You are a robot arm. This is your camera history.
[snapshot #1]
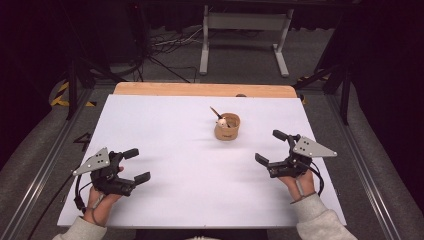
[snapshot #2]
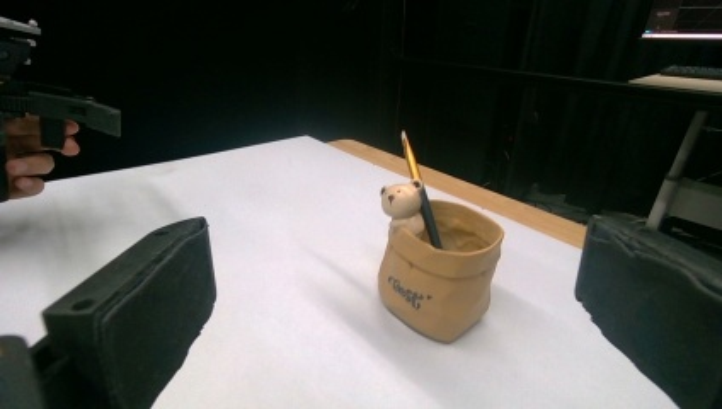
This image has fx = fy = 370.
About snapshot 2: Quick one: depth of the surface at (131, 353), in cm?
Approx. 5.9 centimeters.
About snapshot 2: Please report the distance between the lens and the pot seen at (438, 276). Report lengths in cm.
Approx. 23.9 centimeters.
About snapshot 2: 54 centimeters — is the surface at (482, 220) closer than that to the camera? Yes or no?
Yes.
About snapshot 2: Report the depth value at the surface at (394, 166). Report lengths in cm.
Approx. 64.0 centimeters.
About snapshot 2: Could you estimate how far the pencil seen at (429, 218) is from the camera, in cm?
Approx. 27.7 centimeters.
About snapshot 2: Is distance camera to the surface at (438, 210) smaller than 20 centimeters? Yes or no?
No.
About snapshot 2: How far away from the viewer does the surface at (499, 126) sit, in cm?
Approx. 157.8 centimeters.
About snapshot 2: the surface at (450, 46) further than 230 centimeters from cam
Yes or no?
No.
